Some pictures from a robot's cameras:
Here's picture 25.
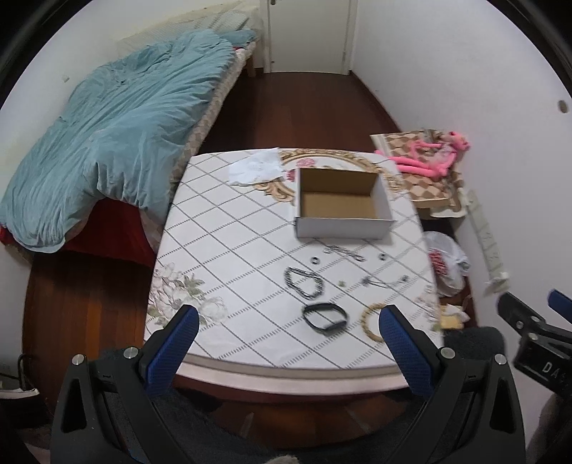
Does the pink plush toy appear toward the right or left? right
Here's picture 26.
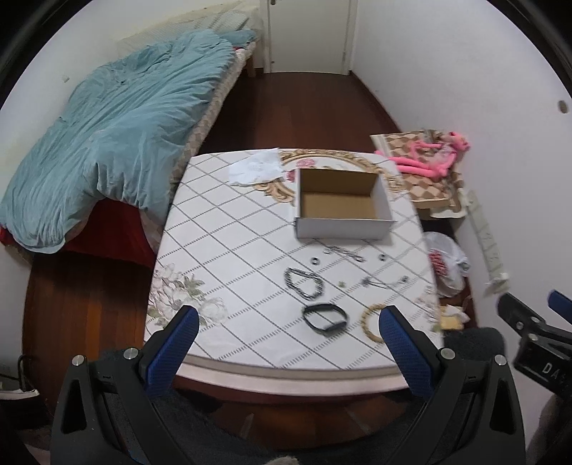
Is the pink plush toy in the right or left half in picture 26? right
